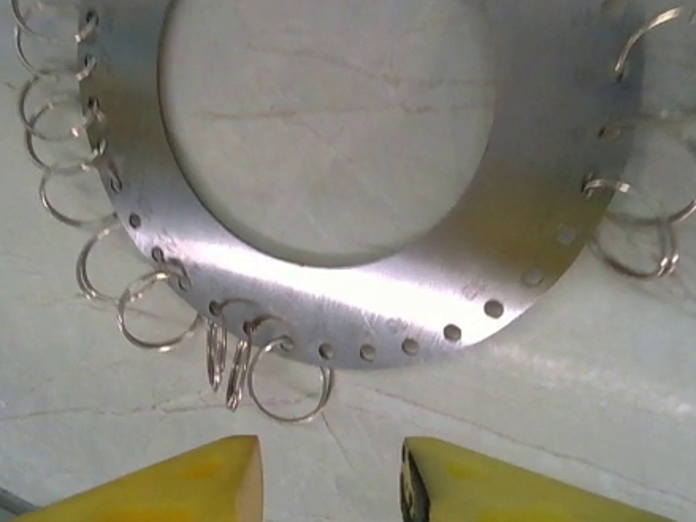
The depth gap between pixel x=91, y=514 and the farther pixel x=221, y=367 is 11.1 centimetres.
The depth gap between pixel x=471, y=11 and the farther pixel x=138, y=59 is 3.1 centimetres.
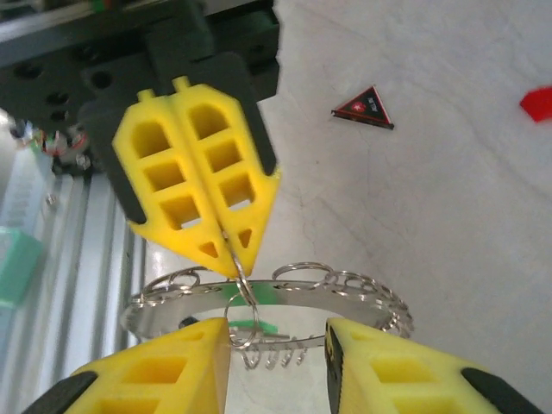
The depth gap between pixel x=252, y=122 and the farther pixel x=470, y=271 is 18.6 centimetres.
